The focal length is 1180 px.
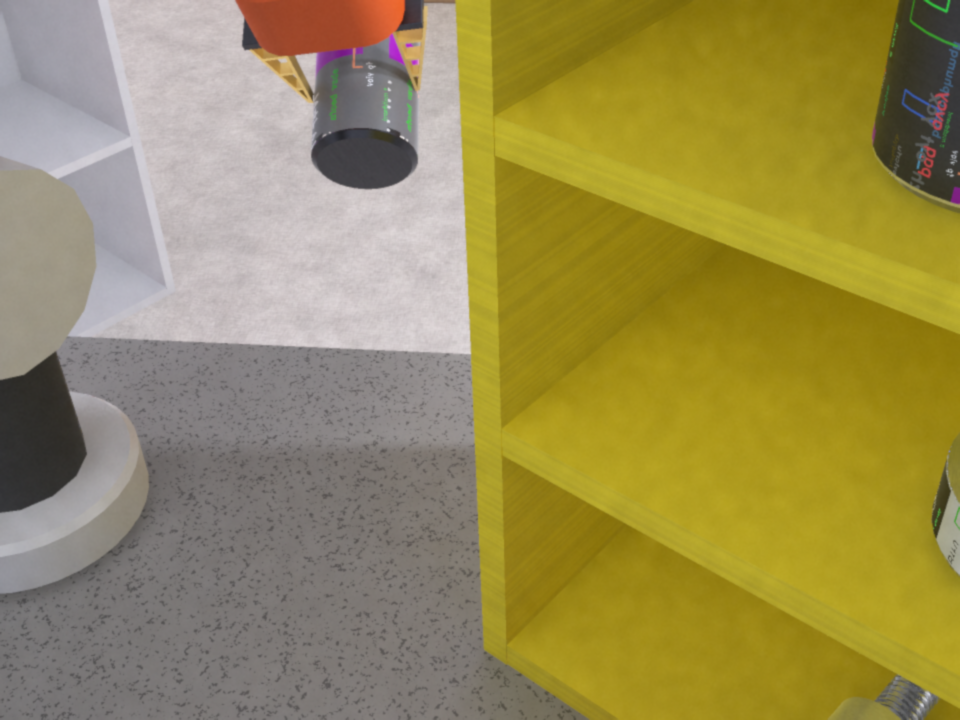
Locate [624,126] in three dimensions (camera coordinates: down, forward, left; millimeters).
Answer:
(-76, 382, -47)

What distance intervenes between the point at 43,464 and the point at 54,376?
47mm

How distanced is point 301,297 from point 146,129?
2.318 ft

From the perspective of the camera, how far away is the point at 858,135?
37.3cm

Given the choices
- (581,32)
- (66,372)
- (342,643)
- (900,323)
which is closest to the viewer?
(581,32)

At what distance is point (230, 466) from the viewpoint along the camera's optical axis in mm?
689

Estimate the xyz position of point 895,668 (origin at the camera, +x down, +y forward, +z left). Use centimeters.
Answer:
(10.4, 39.6, -14.0)

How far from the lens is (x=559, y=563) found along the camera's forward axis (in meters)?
0.574

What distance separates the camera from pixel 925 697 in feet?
1.653

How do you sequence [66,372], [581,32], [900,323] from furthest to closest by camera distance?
1. [66,372]
2. [900,323]
3. [581,32]

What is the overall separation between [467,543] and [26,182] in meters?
0.287

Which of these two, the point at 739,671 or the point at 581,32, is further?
the point at 739,671

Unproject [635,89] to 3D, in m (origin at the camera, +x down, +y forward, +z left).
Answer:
(-0.093, 0.403, -0.053)

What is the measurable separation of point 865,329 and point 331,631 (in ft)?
0.972

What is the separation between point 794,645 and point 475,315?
0.241 m

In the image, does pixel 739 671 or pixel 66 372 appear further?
pixel 66 372

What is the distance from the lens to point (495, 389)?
18.34 inches

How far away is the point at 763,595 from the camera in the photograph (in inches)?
16.62

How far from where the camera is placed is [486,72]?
0.382m

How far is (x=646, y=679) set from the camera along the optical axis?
54.7cm

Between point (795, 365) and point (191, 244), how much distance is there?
5.437 feet

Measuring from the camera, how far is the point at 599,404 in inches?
19.19
